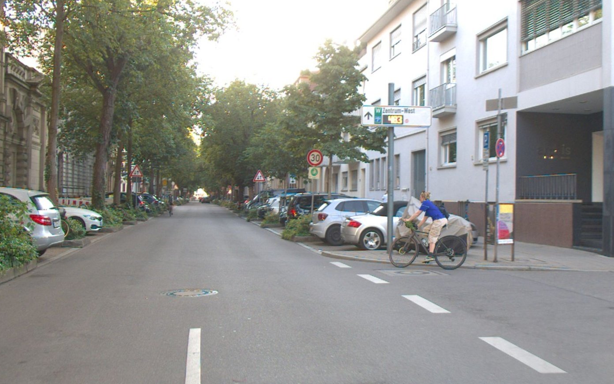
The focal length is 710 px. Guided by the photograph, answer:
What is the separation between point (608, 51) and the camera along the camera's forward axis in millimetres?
17652

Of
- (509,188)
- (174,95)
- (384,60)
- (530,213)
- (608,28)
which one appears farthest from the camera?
(384,60)

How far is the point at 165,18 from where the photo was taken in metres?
19.9

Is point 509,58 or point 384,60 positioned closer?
point 509,58

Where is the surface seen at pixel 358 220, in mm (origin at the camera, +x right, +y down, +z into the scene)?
(1463, 772, 20067)

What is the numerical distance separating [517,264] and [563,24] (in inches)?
311

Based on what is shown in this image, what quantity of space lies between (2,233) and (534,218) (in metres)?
15.0

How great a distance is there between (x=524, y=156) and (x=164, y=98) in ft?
66.1

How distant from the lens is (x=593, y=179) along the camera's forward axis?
22.7m

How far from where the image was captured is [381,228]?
19.9 meters

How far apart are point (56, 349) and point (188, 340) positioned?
1285 millimetres

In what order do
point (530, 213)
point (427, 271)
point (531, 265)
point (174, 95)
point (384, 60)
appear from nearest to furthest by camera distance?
point (427, 271), point (531, 265), point (530, 213), point (174, 95), point (384, 60)

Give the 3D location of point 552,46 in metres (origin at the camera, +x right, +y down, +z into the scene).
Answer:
(7.23, -4.10, 20.67)

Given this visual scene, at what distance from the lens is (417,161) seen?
34130 mm

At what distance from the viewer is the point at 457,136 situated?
2792 centimetres

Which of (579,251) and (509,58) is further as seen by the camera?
(509,58)

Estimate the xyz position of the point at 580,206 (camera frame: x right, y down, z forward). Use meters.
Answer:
(7.47, 0.38, 19.19)

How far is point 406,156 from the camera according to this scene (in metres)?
35.5

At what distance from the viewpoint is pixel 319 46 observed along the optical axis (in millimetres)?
25326

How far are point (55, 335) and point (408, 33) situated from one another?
30033 mm

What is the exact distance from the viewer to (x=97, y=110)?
36.3 metres

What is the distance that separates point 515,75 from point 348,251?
314 inches
